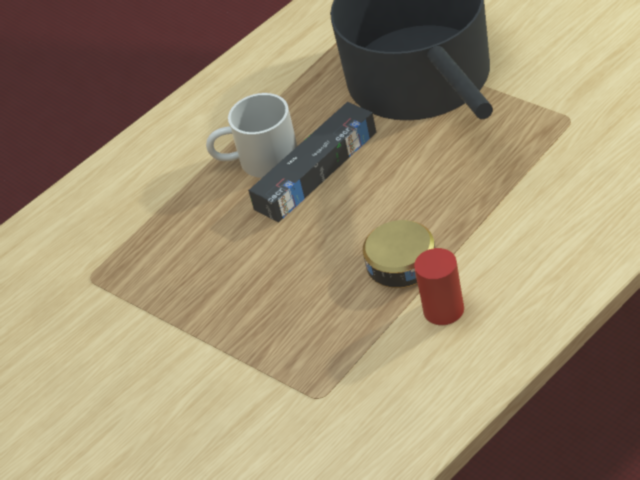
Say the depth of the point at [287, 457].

171cm

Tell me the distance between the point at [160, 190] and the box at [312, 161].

21cm

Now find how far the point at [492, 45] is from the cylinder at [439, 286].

50cm

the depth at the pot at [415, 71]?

200cm

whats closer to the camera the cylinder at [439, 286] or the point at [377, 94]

the cylinder at [439, 286]

